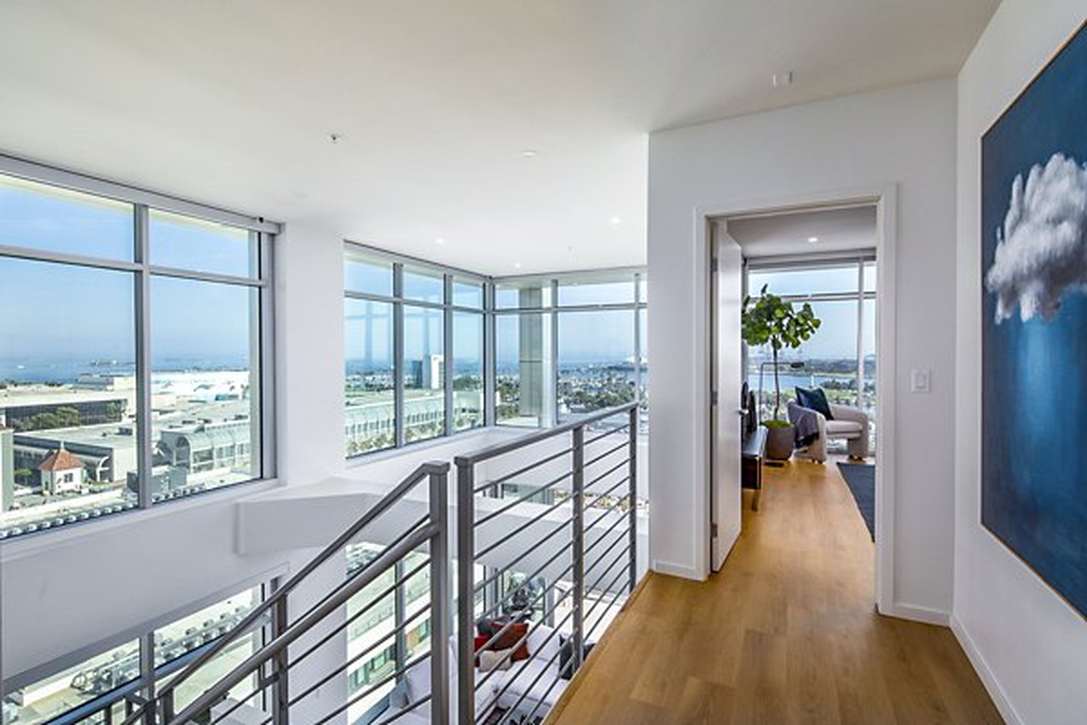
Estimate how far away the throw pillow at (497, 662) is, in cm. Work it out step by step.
Edges: (478, 665), (512, 662)
Actual size ≈ 34.0 cm
Size in the image = √((512 − 478)² + (665 − 662)²) = 34 px
Focal length ≈ 510 px
Distance = focal length × actual size ÷ size in the image = 510 × 34.0 ÷ 34 = 510.0 cm
